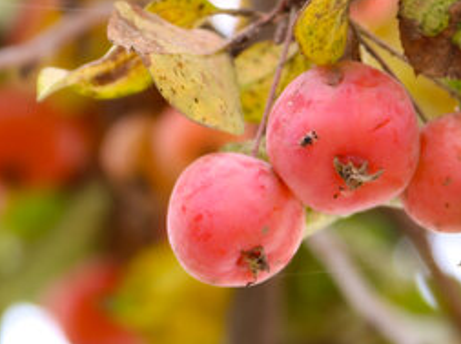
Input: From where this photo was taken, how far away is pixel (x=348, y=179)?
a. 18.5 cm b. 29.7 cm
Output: b. 29.7 cm
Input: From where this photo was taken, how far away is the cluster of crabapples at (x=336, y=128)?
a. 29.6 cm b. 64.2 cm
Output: a. 29.6 cm
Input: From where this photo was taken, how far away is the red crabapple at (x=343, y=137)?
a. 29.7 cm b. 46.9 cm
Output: a. 29.7 cm
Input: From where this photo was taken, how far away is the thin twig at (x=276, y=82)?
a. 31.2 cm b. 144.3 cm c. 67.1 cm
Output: a. 31.2 cm
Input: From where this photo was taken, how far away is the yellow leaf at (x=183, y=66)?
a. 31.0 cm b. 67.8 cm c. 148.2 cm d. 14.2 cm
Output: a. 31.0 cm
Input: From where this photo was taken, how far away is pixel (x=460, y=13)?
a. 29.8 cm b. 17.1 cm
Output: a. 29.8 cm
